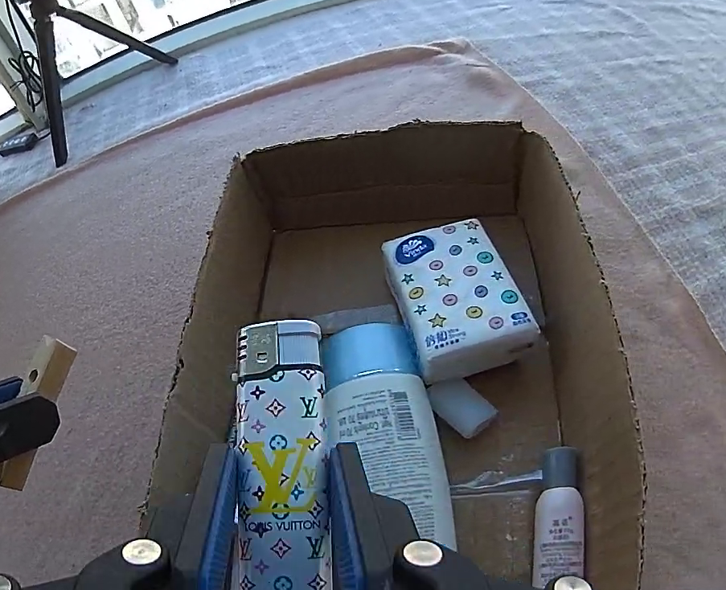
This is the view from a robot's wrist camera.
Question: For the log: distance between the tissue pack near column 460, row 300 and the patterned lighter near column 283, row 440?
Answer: 4.9 inches

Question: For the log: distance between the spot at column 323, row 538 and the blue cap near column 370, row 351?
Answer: 4.5 inches

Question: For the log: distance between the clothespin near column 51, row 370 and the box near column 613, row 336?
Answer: 8.1 inches

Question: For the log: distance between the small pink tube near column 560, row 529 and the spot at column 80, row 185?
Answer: 18.0 inches

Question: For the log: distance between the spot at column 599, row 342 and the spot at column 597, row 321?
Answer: 0.3 inches

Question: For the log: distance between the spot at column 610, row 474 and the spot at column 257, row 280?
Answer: 8.1 inches

